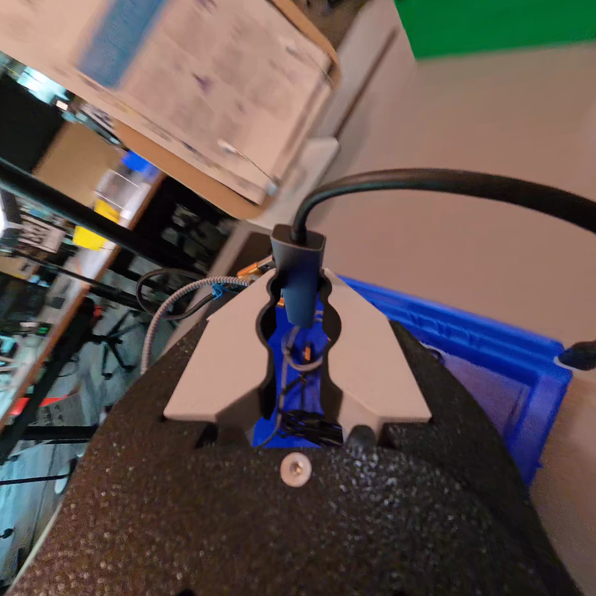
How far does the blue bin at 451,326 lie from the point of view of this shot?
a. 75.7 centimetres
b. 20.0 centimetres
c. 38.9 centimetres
b
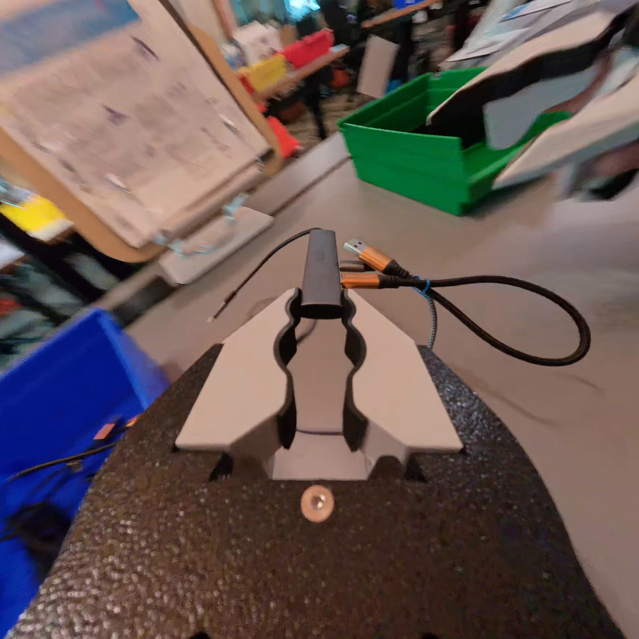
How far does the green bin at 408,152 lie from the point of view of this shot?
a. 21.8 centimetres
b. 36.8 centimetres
b
